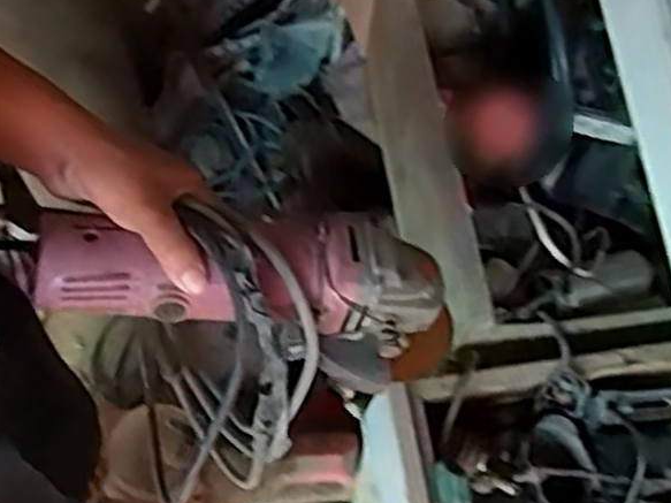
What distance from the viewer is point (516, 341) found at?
2.527 feet

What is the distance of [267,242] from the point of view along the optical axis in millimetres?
508

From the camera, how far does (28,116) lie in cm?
47.4

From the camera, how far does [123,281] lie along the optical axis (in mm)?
492

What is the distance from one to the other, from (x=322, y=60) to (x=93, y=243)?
1.168 metres

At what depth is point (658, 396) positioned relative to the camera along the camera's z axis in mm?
771

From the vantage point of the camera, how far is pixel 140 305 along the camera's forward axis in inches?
19.80

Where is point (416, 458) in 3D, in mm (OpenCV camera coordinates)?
(62, 168, 688)

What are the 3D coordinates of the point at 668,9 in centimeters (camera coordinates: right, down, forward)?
(17.7, -12.9, 50.2)

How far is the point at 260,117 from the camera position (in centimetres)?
151.2

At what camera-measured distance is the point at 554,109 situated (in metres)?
0.733

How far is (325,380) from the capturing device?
114.8cm

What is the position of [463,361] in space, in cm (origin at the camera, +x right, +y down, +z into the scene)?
(11.0, 10.0, 77.3)

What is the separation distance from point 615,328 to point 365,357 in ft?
0.938
